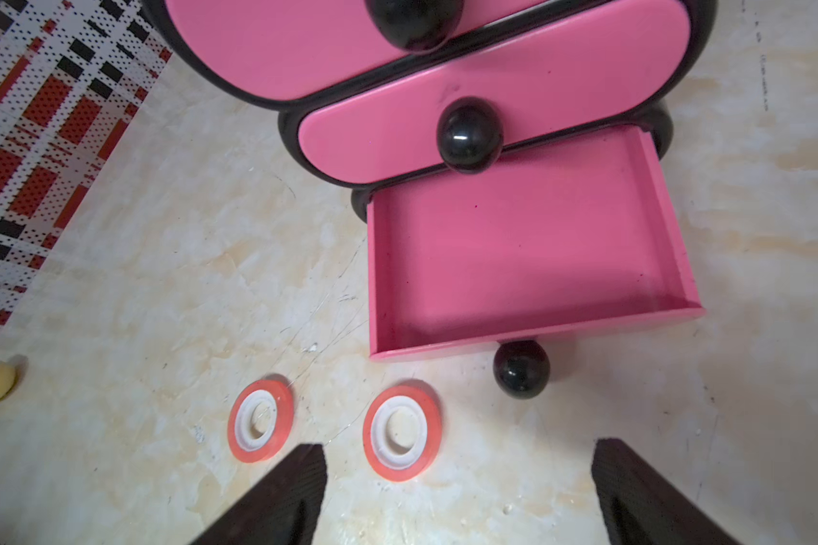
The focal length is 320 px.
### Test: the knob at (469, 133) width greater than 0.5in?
Yes

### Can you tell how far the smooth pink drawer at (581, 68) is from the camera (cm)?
Its depth is about 13.5cm.

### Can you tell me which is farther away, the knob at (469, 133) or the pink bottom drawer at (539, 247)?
It's the pink bottom drawer.

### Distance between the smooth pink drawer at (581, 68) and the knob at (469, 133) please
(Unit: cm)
Close to 5.3cm.

